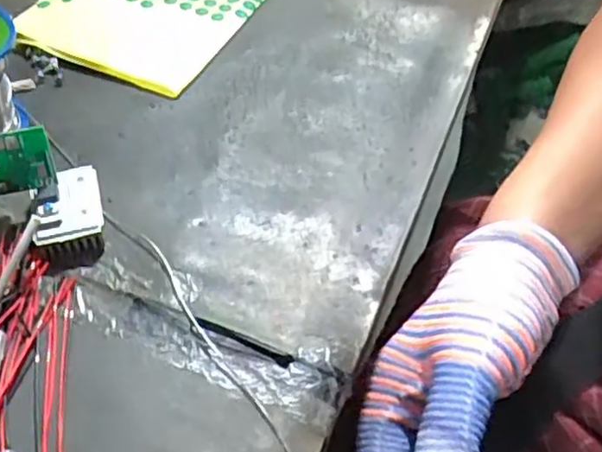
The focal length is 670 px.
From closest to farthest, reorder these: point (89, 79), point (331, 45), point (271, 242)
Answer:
point (271, 242) < point (89, 79) < point (331, 45)

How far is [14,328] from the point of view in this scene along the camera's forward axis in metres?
0.27

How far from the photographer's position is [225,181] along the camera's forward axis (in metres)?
0.34

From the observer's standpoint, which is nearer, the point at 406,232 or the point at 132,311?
the point at 132,311

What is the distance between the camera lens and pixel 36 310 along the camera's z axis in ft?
0.93

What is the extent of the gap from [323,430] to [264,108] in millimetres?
189

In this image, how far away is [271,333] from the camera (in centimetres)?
28.9

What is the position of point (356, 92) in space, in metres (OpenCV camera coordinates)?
(0.031, -0.080, 0.406)

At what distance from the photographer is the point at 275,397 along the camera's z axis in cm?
27.2

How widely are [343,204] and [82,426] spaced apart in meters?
0.17

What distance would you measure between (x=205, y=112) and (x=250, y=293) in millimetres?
127

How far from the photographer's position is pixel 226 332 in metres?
0.29

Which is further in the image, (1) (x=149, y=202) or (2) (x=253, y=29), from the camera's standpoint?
(2) (x=253, y=29)

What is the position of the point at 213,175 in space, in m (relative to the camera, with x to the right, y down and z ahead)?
(-0.046, -0.027, 0.347)

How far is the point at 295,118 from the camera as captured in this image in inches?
14.94

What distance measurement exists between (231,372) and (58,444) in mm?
75

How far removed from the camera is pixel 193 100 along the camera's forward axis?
0.39 m

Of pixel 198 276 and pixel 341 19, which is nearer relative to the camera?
pixel 198 276

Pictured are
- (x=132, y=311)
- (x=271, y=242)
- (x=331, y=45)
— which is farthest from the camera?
(x=331, y=45)

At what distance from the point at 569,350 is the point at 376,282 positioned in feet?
0.34

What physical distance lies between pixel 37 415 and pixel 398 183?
0.21 metres

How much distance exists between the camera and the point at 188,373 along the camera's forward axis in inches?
10.79

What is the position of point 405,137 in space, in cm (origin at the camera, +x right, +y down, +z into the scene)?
(5.6, -4.9, 38.4)
